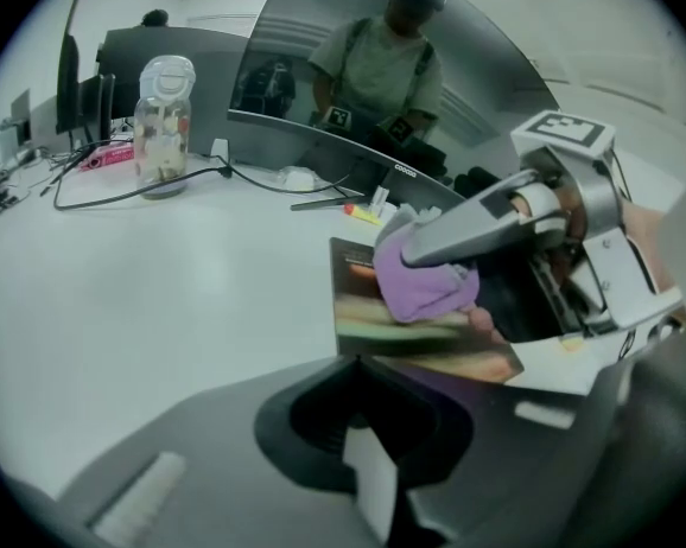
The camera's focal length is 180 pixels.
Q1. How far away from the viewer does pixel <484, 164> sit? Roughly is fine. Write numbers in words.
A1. Ten inches

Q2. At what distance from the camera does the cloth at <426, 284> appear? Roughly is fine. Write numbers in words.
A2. Four inches

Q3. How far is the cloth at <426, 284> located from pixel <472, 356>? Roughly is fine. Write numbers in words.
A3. Five inches

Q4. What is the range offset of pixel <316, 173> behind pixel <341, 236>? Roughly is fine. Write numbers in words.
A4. Four inches

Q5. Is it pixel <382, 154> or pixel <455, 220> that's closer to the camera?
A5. Pixel <455, 220>

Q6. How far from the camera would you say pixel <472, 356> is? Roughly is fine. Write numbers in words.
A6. Six inches

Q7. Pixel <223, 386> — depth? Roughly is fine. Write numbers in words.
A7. Three inches

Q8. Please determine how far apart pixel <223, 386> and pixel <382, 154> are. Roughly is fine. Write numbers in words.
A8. Fourteen inches

